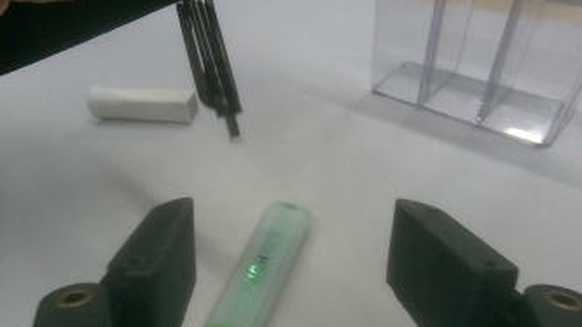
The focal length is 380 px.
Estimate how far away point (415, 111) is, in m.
0.275
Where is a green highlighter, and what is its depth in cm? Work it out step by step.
Pixel: (252, 292)
Opposite edges: (218, 301), (265, 326)
Size in pixels = √((265 − 218)² + (326 − 301)²) = 53 px
Physical size ≈ 2.4 cm
Distance = focal length × physical size ÷ size in pixels = 380 × 2.4 ÷ 53 = 17.2 cm
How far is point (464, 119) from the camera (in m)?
0.256
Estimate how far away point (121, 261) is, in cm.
7.2
